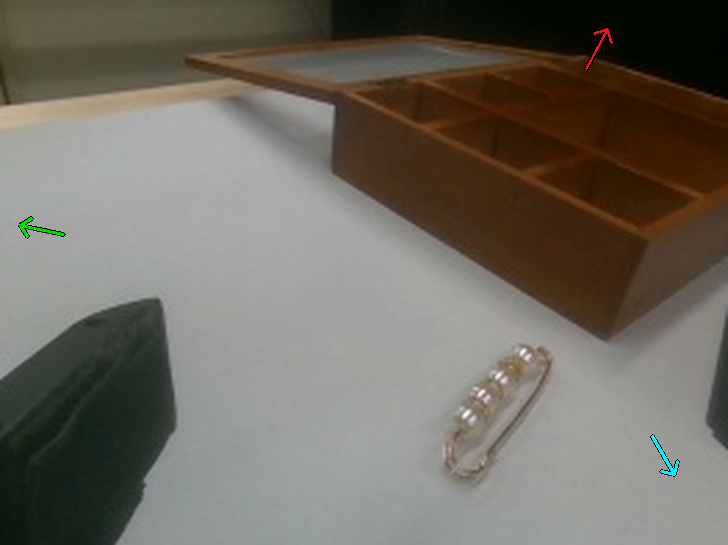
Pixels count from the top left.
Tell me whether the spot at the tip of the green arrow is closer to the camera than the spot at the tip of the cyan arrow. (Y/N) N.
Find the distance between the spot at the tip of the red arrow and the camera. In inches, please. About 37.4 inches.
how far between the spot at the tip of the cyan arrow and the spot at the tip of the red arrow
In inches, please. About 36.3 inches.
